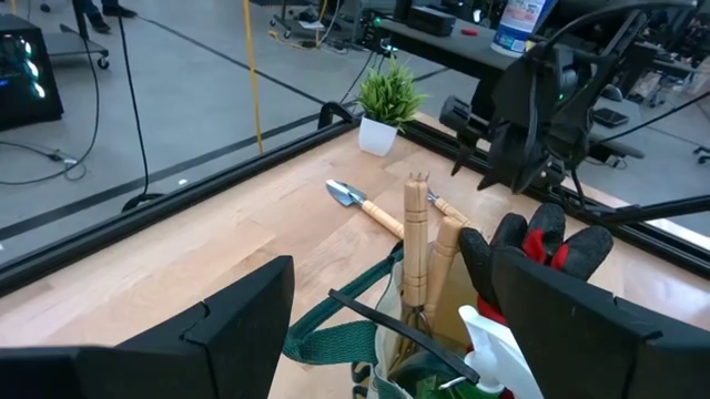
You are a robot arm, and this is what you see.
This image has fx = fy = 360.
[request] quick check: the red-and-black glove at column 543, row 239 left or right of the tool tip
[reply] Right.
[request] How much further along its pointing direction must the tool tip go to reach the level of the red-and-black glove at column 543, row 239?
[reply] About 0.13 m.
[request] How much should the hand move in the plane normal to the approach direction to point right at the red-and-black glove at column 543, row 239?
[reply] 0.12 m right, 0.05 m down.
